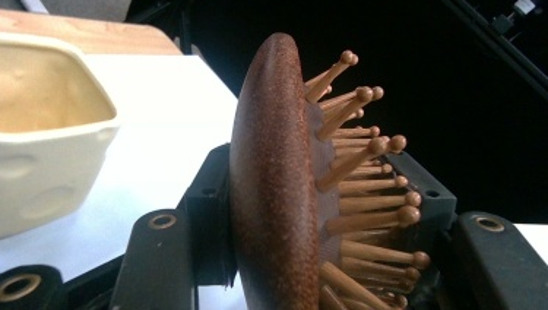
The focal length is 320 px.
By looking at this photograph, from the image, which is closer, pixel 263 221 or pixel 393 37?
pixel 263 221

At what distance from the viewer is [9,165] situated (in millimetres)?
162

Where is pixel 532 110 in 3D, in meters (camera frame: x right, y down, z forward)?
(0.713, -0.123, 0.863)

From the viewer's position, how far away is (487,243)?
0.07 metres

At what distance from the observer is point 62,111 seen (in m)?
0.24

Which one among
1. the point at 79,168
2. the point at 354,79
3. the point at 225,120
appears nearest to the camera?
the point at 79,168

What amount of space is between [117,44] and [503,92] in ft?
3.21

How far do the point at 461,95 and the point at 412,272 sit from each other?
3.424 ft

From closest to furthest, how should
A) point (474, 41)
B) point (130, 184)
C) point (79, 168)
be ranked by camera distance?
1. point (79, 168)
2. point (130, 184)
3. point (474, 41)

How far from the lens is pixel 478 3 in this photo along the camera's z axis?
894mm

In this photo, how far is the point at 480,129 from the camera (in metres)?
0.95

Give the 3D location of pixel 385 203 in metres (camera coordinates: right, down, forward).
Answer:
(0.028, 0.013, 0.081)

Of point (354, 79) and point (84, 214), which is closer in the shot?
point (84, 214)

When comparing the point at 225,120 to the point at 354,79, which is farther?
the point at 354,79

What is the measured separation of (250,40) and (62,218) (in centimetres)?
116.1

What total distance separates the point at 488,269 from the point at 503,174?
1.10 m

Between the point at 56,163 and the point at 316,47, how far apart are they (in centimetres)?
107.5

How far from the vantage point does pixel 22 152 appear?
160 mm

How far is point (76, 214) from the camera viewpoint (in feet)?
0.84

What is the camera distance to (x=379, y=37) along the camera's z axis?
1.03m

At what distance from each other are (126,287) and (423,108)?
110.0 centimetres

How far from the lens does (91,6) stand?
151.9 centimetres

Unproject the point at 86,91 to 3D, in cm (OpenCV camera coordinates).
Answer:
(-13.1, -4.5, 22.1)
